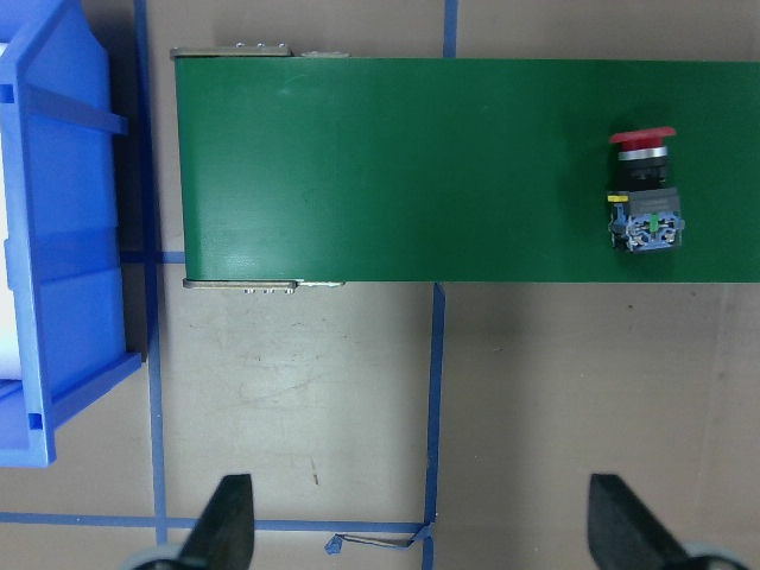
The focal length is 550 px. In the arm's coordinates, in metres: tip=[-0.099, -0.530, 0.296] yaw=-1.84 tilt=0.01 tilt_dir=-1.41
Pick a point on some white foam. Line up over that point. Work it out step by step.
White foam: at (6, 368)
Where the gripper would land: (398, 316)
Offset right in the image ~ -0.315 m
Offset up in the image ~ -0.031 m
Image right, in the arm's axes = (cos(yaw), sin(yaw)) = (cos(-1.84), sin(-1.84)) = (-0.266, -0.964)
Image up, in the arm's axes = (-sin(yaw), cos(yaw)) = (0.964, -0.266)
Move = offset right * image right + offset up * image up = -0.315 * (-0.266, -0.964) + (-0.031) * (0.964, -0.266) = (0.054, 0.312) m
Target = tip + move = (-0.099, -0.530) + (0.054, 0.312) = (-0.045, -0.218) m
Distance to move = sqrt(0.054**2 + 0.312**2) = 0.317 m
Lined up already (within 0.02 m)? 0.317 >= 0.02, so no
